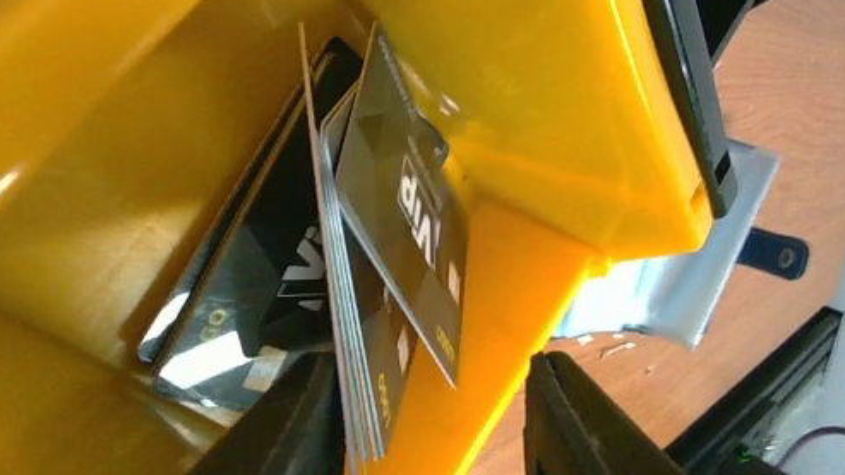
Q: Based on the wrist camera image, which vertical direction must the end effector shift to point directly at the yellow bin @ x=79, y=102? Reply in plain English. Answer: Direction: up.
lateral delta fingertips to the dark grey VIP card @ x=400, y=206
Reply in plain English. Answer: It's 0.3 inches to the left.
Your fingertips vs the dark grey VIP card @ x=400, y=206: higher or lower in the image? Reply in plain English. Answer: The fingertips are lower in the image.
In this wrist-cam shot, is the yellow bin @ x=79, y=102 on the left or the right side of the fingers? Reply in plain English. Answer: Left, that's it.
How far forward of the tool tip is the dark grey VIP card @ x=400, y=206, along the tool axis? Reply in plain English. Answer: About 2.3 inches, forward only.
